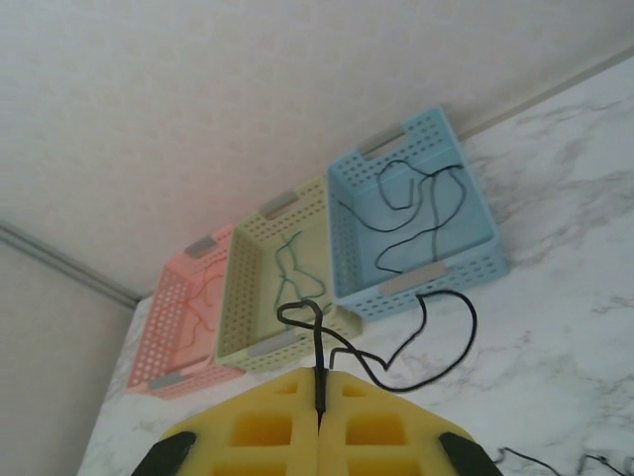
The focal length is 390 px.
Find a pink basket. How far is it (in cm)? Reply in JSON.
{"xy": [176, 376], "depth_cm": 59.4}
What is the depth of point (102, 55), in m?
0.56
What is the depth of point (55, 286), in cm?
90.7
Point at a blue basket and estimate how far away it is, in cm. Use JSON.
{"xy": [470, 257], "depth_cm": 41.4}
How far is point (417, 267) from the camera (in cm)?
54.3
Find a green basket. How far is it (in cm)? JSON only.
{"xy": [275, 349], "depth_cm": 51.9}
